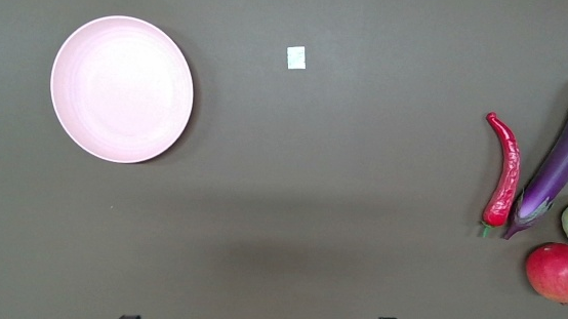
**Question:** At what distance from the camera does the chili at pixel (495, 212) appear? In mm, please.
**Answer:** approximately 549mm

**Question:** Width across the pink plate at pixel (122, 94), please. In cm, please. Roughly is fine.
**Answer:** approximately 20cm

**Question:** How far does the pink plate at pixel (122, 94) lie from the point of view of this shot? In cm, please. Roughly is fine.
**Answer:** approximately 57cm

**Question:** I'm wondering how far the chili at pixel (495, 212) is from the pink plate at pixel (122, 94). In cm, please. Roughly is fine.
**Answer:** approximately 55cm

